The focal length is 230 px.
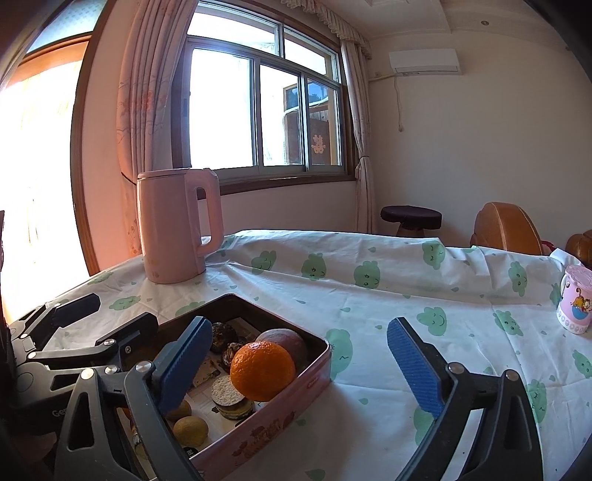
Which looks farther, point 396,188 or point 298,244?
point 396,188

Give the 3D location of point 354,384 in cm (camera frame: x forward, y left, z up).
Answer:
(17.9, -5.1, -11.9)

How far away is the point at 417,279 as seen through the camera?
0.321m

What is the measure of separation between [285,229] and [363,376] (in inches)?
59.07

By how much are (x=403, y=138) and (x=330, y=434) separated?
102.01 inches

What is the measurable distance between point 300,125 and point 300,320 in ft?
6.003

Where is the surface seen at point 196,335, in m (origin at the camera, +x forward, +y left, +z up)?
(0.091, 0.047, -0.037)

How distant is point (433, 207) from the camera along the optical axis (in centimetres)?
204.6

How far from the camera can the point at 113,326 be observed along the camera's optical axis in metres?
0.247

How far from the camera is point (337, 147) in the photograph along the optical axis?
2106mm

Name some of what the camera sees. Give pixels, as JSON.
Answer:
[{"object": "cartoon mug", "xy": [575, 300]}]

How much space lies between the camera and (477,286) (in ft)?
0.904

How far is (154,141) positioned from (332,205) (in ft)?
5.220

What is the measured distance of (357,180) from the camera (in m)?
2.206

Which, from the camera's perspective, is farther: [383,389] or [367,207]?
[367,207]

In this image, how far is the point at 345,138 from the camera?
2079 mm

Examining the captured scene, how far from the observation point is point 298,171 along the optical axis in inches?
68.94

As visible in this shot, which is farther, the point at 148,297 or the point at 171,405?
the point at 148,297
